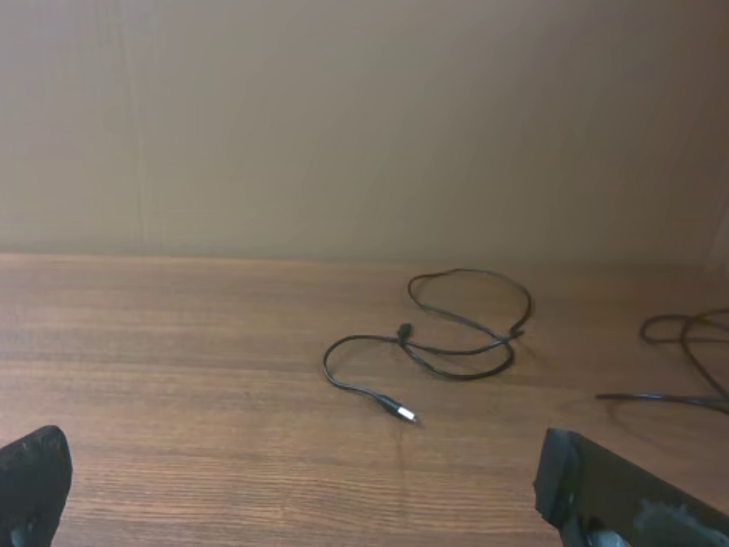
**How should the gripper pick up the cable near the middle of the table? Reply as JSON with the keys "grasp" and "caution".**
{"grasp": "Close the fingers gently around the cable and lift slowly", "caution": "Avoid pulling the loops tight or bending the metal plug"}

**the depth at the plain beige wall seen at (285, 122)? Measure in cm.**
56.7

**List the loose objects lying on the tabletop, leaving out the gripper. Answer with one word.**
Cables

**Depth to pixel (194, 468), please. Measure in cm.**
31.7

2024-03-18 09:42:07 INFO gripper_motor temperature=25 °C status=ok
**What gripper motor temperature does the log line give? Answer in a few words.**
25 °C

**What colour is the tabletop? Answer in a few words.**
Brown, with wood grain

